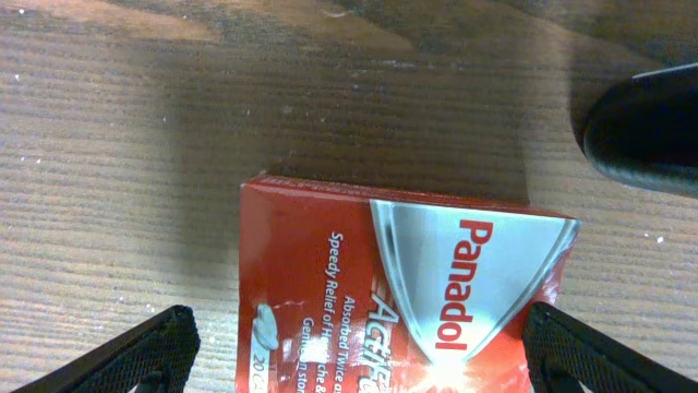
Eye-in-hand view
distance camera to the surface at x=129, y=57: 11.6 centimetres
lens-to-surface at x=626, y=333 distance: 12.9 centimetres
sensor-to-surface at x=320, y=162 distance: 12.1 centimetres
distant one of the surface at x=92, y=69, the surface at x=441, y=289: the surface at x=92, y=69
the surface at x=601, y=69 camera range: 11.3 centimetres
